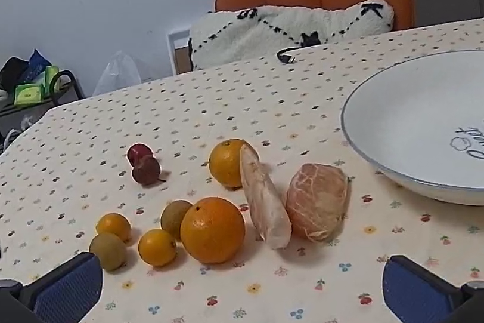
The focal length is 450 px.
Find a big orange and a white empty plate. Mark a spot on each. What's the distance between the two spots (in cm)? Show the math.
Big orange: pixel (213, 230), depth ≈ 27.6 cm
White empty plate: pixel (407, 91), depth ≈ 37.1 cm
Offset across the image ≈ 19.3 cm
Depth offset = 37.1 - 27.6 = 9.5 cm
Total distance = √(offset across the image² + depth offset²) = √(19.3² + 9.5²) = 21.5 cm
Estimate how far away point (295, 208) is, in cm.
28.6
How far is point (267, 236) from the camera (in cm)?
25.8
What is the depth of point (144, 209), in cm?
36.7
